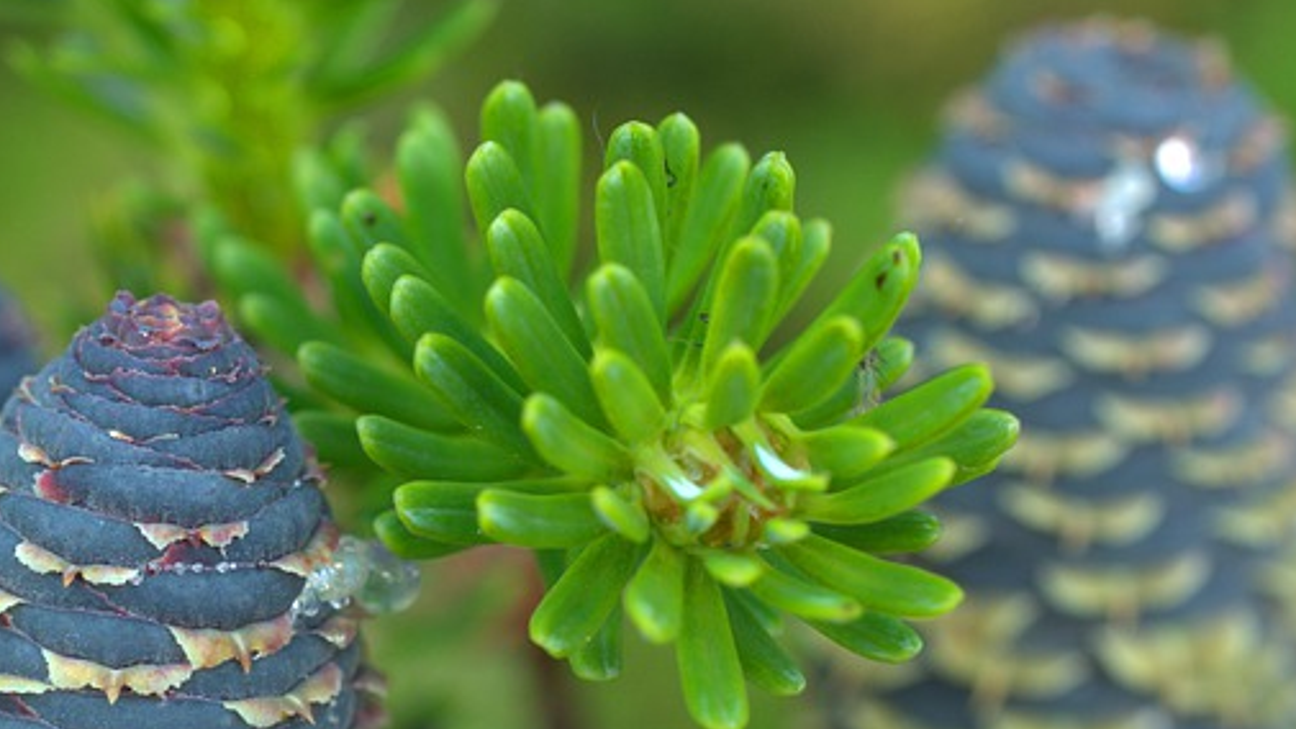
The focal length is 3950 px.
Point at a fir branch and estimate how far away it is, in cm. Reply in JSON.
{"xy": [627, 391], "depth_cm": 15.3}
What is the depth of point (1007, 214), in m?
0.197
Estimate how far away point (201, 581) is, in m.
0.158
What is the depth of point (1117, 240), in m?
0.195
